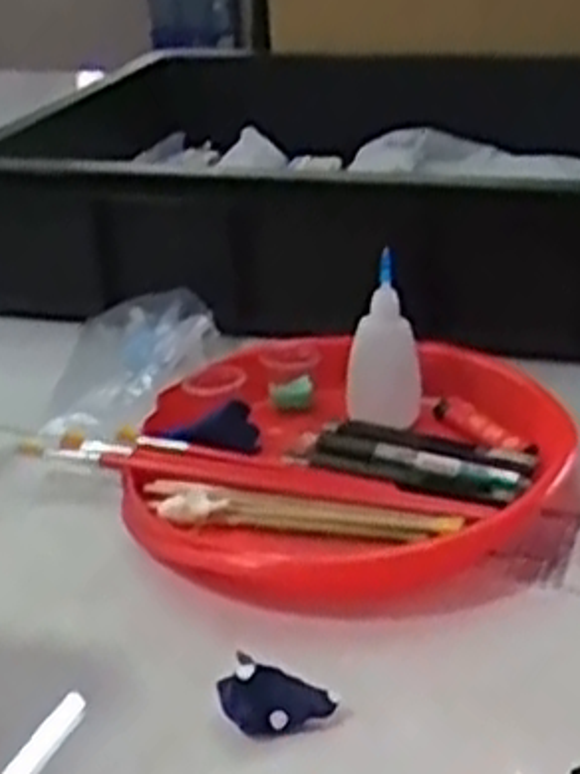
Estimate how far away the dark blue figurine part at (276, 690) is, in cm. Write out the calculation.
Endpoints: (223, 676), (321, 722)
Real size ≈ 4.5 cm
Apparent size = √((321 - 223)² + (722 - 676)²) = 108 px
Focal length ≈ 1240 px
Depth = focal length × real size / apparent size = 1240 × 4.5 / 108 = 51.7 cm
